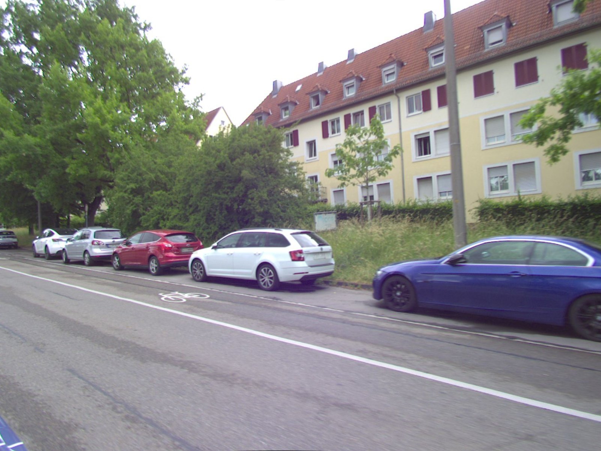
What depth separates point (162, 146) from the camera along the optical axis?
22188 mm

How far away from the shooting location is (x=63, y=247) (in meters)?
16.6

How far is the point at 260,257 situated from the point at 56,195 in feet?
104

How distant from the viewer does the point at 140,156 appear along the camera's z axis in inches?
830

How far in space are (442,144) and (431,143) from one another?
629 millimetres

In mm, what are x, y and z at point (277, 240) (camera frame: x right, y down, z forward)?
(-545, 349, 8831)

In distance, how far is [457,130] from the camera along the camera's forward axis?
901 cm

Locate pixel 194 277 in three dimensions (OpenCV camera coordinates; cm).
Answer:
(-300, 142, 1039)

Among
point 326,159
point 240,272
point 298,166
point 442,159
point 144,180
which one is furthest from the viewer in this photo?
point 326,159

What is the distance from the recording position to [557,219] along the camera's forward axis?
15.5 m

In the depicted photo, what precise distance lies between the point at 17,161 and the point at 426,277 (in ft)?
80.2

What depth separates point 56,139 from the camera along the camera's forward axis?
25510 millimetres

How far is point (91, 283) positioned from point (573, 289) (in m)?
10.5

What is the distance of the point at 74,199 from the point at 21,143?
546 inches

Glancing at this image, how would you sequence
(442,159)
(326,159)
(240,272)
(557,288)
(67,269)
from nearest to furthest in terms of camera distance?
(557,288), (240,272), (67,269), (442,159), (326,159)

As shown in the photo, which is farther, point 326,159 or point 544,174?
point 326,159

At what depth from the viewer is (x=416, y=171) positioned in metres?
24.9

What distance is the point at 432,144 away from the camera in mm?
24201

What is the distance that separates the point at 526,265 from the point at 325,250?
4.41 m

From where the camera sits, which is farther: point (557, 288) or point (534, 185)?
point (534, 185)

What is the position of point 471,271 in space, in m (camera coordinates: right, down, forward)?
(2.63, 0.69, 5.91)

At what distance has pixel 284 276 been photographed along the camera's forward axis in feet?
28.2
